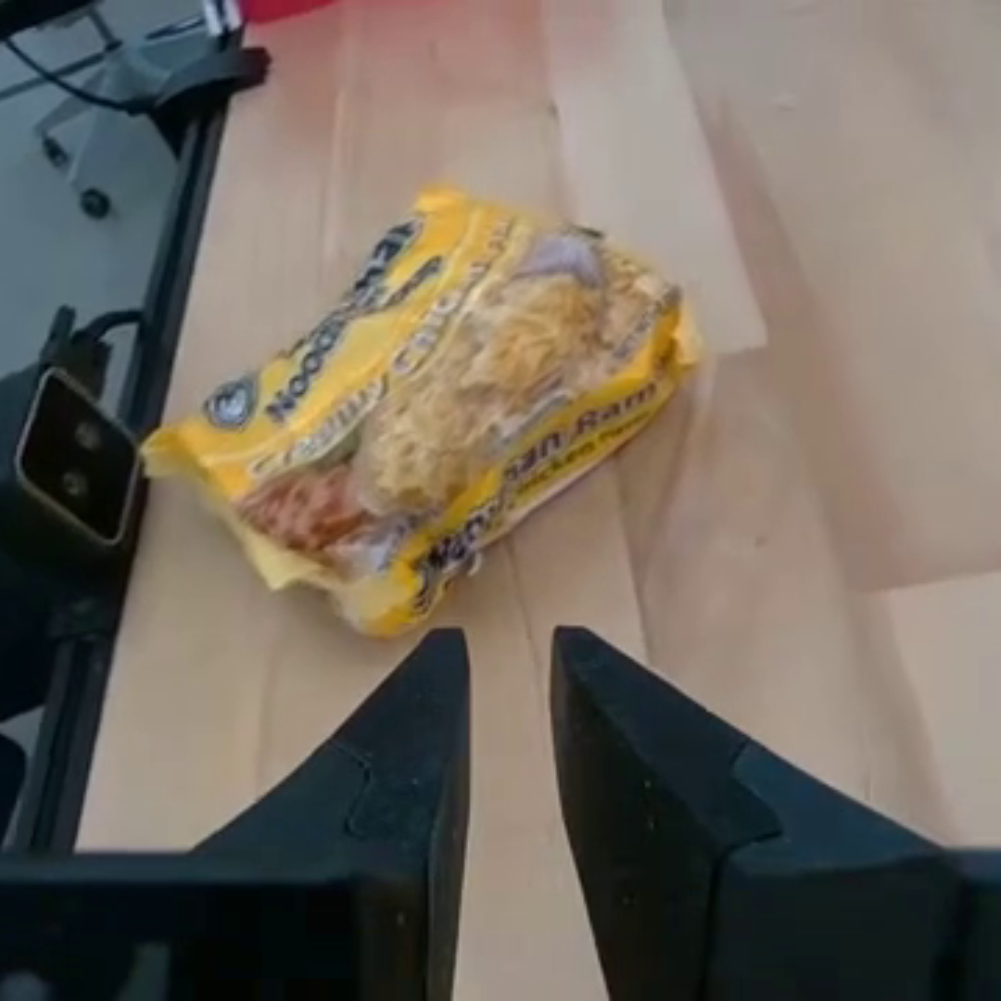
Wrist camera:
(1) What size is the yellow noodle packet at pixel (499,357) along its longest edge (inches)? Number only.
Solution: 4.8
